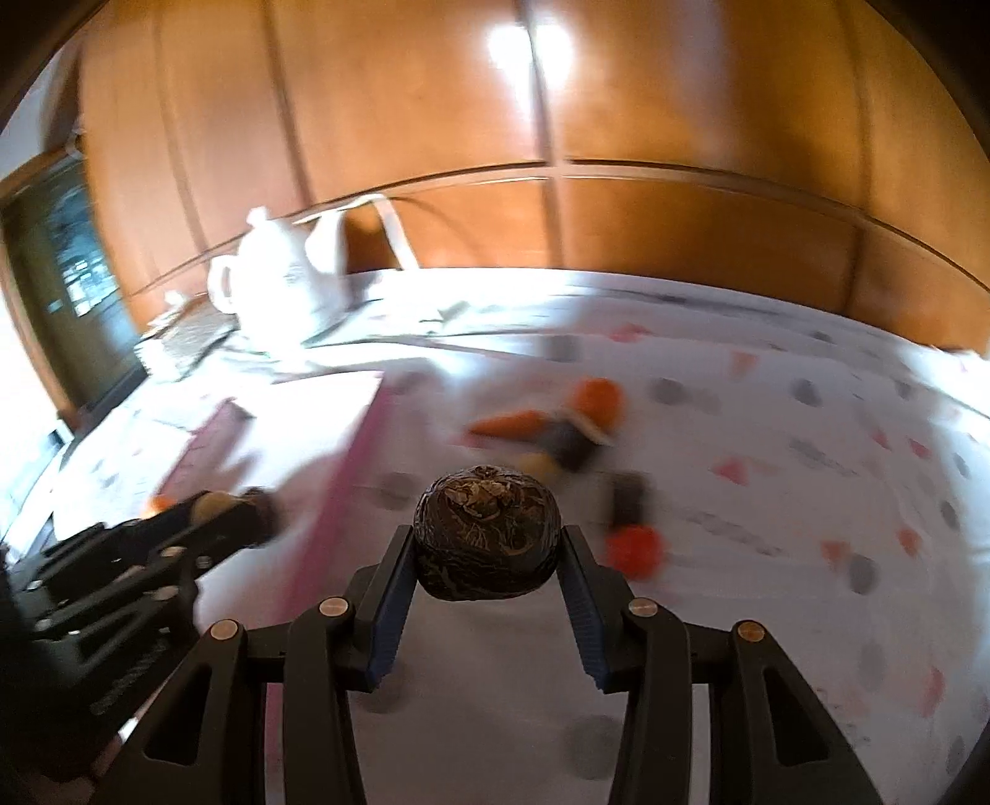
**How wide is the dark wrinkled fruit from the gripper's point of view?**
4.5 centimetres

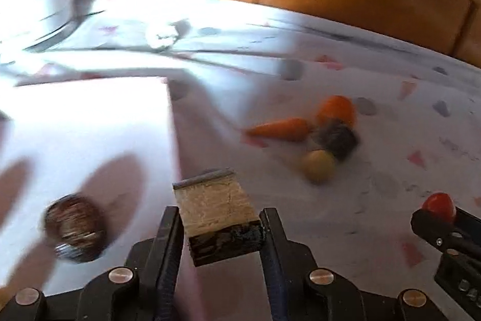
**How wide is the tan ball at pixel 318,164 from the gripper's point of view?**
2.9 centimetres

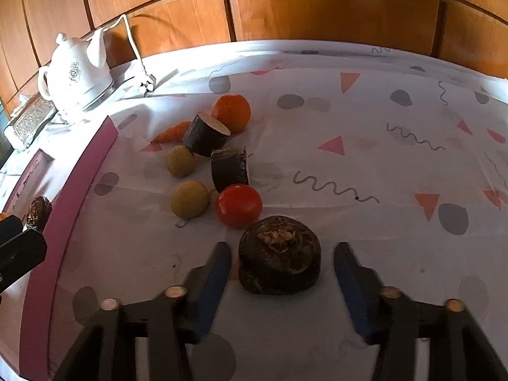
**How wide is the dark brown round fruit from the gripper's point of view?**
4.4 centimetres

